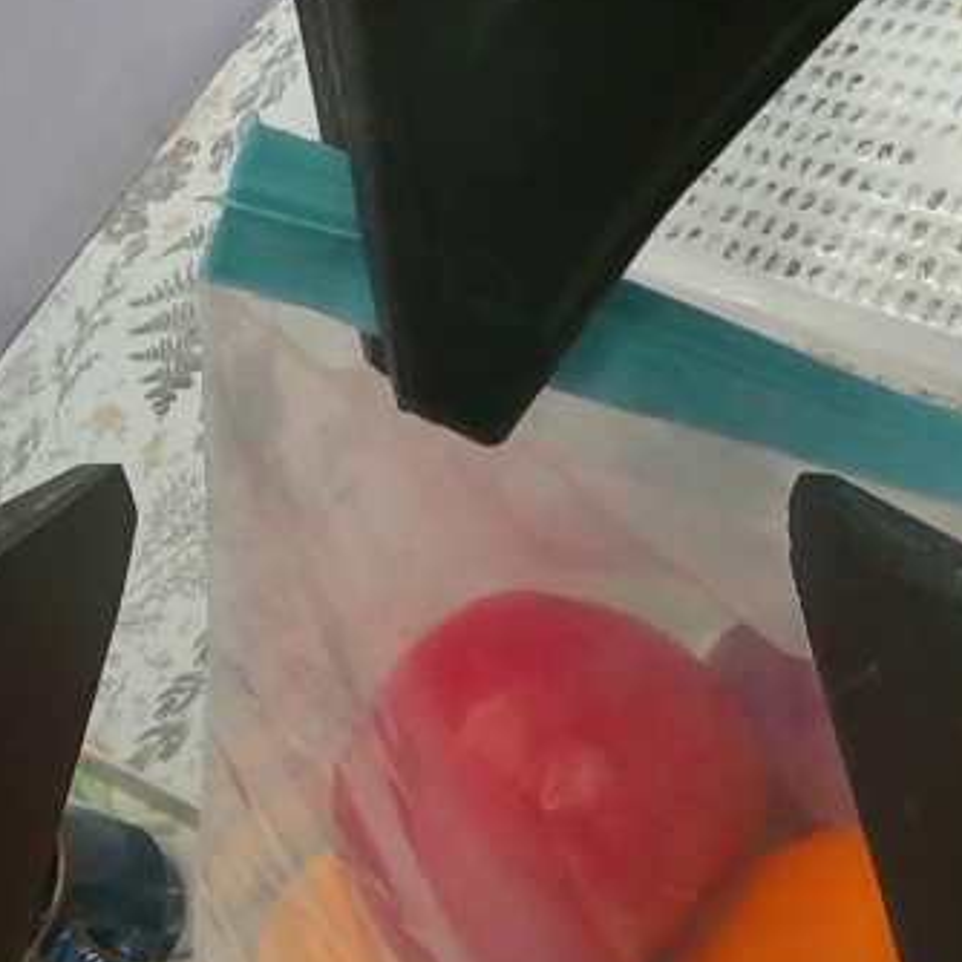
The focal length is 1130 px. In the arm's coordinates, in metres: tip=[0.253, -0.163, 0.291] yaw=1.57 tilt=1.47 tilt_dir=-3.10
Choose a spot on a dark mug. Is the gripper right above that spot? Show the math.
Dark mug: at (116, 908)
Where the gripper would land: (456, 495)
Offset right in the image ≈ -0.231 m
Offset up in the image ≈ -0.011 m
Image right, in the arm's axes = (cos(yaw), sin(yaw)) = (cos(1.57), sin(1.57)) = (0.001, 1.000)
Image up, in the arm's axes = (-sin(yaw), cos(yaw)) = (-1.000, 0.001)
Move = offset right × image right + offset up × image up = -0.231 × (0.001, 1.000) + (-0.011) × (-1.000, 0.001) = (0.011, -0.231) m
New position = tip + move = (0.253, -0.163) + (0.011, -0.231) = (0.264, -0.394) m
Length of the move = √(0.011² + (-0.231)²) = 0.231 m
Lined up (within 0.02 m)? 0.231 ≥ 0.02, so no
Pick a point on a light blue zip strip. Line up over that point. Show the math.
Light blue zip strip: at (652, 355)
Where the gripper would land: (456, 495)
Offset right in the image ≈ 0.032 m
Offset up in the image ≈ 0.002 m
Image right, in the arm's axes = (cos(yaw), sin(yaw)) = (cos(1.57), sin(1.57)) = (0.001, 1.000)
Image up, in the arm's axes = (-sin(yaw), cos(yaw)) = (-1.000, 0.001)
Move = offset right × image right + offset up × image up = 0.032 × (0.001, 1.000) + 0.002 × (-1.000, 0.001) = (-0.002, 0.032) m
New position = tip + move = (0.253, -0.163) + (-0.002, 0.032) = (0.251, -0.131) m
Length of the move = √((-0.002)² + 0.032²) = 0.032 m
Lined up to begin with (within 0.02 m)? 0.032 ≥ 0.02, so no
